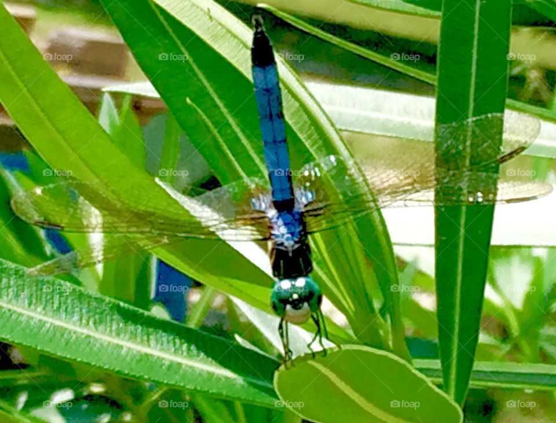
estimated depth of the dragonfly: 122 millimetres
depth reading for point (545, 354): 143 millimetres
line length point (124, 70) to the dragonfly at (282, 197): 63 millimetres
est. distance point (457, 216) to point (475, 17): 23 millimetres
point (124, 70) z distance from camera: 174 millimetres
point (475, 17) distance from viewpoint: 107 millimetres
